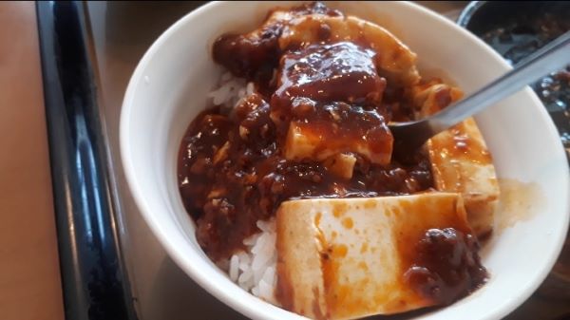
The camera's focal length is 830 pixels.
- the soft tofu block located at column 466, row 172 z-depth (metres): 0.241
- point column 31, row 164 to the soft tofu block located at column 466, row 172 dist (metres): 0.136
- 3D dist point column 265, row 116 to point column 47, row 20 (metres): 0.113
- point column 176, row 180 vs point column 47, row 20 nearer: point column 176, row 180
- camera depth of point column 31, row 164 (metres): 0.266
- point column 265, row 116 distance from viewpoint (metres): 0.238
